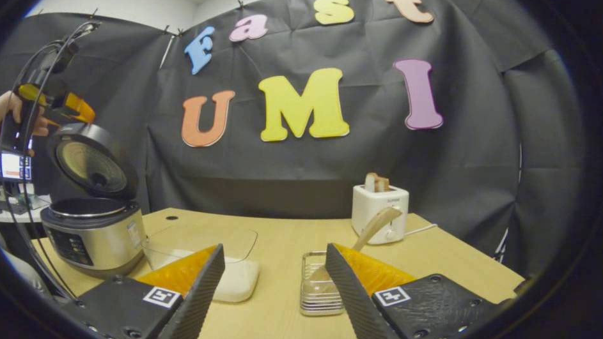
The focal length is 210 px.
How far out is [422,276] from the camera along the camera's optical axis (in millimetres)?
334

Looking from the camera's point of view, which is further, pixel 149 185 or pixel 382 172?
pixel 149 185

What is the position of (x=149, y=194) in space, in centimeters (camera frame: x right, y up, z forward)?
(-89.8, -17.1, 101.7)

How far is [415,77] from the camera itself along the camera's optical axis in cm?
65.8

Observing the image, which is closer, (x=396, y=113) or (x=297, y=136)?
(x=396, y=113)

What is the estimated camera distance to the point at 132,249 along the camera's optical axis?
28.7cm

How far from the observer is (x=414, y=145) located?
0.694m

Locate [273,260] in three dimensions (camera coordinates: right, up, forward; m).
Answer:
(-0.062, -0.251, 0.469)

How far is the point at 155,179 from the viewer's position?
101.1 centimetres

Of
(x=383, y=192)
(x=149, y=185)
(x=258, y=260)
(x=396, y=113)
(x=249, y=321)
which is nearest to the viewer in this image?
(x=249, y=321)

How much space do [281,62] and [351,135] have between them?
0.484 meters

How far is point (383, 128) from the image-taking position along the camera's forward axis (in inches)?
27.95

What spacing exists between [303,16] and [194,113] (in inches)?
32.55

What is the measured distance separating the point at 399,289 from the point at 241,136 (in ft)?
2.939

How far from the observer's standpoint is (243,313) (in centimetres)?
25.1

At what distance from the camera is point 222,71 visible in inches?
37.22

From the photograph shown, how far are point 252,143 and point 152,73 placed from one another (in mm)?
998
